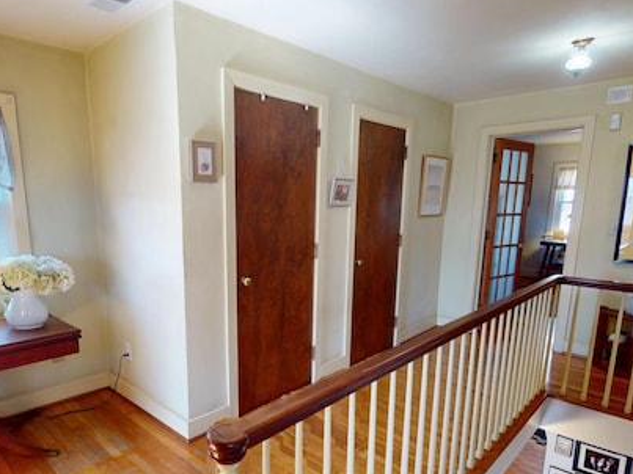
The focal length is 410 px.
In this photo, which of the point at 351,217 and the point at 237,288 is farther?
the point at 351,217

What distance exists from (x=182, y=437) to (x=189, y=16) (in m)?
2.23

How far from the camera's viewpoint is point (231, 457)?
2.54 ft

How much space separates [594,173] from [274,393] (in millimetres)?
3068

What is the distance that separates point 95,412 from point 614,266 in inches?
159

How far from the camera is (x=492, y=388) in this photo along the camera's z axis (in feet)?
7.06

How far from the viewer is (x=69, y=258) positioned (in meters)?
2.55

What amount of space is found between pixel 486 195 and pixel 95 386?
378 centimetres

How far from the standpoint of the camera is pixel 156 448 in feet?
6.83

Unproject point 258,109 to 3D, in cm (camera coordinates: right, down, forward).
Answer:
(-35, -71, 242)

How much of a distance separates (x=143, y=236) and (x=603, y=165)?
3.52 m

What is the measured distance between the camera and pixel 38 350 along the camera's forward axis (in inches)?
74.2

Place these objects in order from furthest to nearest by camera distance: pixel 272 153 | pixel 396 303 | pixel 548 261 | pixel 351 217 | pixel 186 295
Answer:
pixel 548 261
pixel 396 303
pixel 351 217
pixel 272 153
pixel 186 295

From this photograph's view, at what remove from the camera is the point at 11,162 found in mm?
2289

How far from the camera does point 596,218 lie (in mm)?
3631

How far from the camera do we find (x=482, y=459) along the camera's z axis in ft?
7.03

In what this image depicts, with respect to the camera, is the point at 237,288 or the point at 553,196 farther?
the point at 553,196

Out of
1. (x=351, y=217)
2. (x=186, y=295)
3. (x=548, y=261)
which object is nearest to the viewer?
(x=186, y=295)

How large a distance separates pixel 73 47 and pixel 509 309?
2933 millimetres

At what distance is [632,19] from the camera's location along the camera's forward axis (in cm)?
247

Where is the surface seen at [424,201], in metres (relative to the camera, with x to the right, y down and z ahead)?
(0.97, -0.30, 4.03)

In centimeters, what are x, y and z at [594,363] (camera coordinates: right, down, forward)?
(217, 103, 344)

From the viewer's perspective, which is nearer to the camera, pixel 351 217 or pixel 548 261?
pixel 351 217
